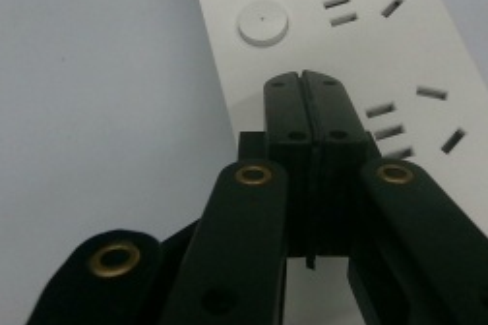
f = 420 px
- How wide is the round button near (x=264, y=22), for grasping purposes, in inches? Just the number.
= 0.6
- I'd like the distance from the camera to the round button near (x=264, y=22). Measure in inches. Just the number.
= 4.9
